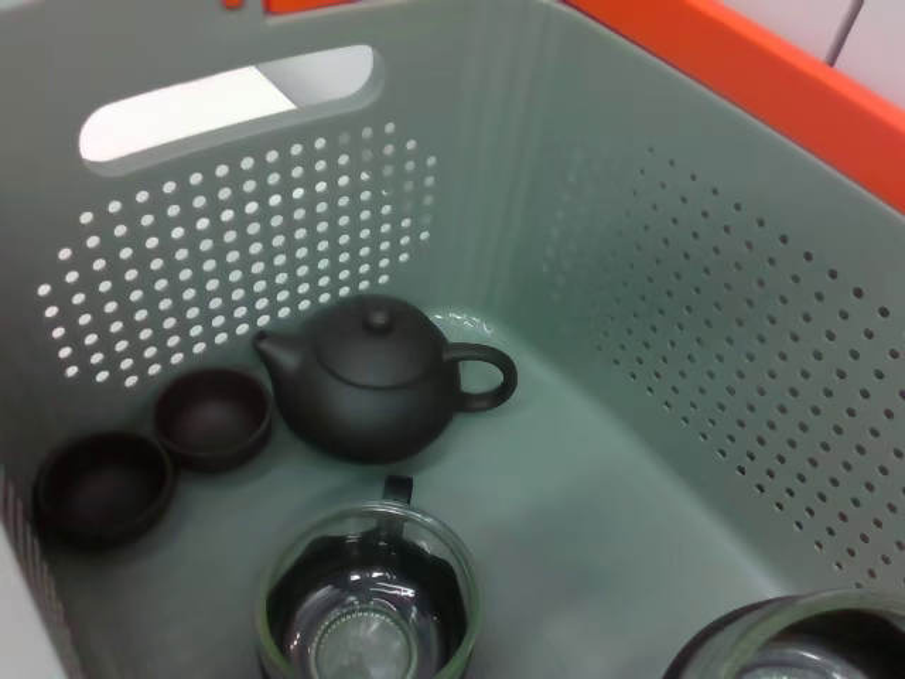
The gripper's maximum opening is 0.05 meters. Is the dark teapot located at <365, 381> narrow enough to go between the fingers?
(A) No
(B) Yes
(A)
In the photo, is the storage bin located at <686, 283> further right or further left than the dark teapot located at <365, 381>?
(A) right
(B) left
(A)
